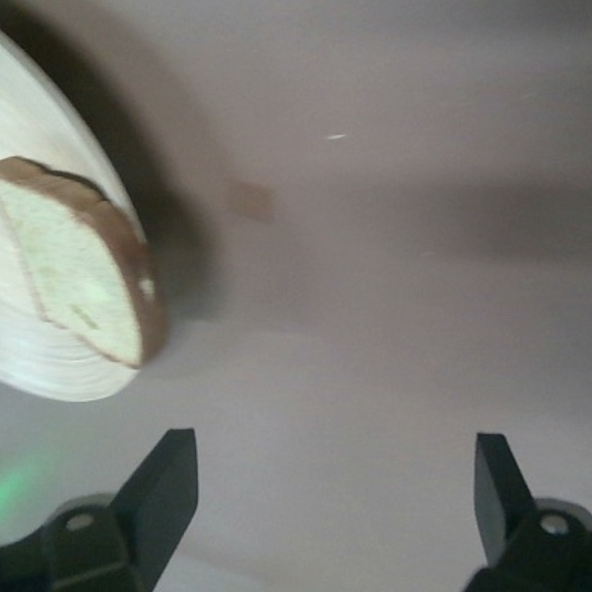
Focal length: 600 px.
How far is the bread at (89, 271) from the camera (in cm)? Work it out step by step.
Actual span ≈ 12.2 cm
Endpoints: (50, 170), (126, 364)
Span in the image = √((126 - 50)² + (364 - 170)²) = 208 px
Distance from the camera = focal length × actual span / span in the image = 600 × 12.2 / 208 = 35.2 cm
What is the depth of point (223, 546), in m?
0.546
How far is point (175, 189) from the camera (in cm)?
35.5
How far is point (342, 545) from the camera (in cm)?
47.3
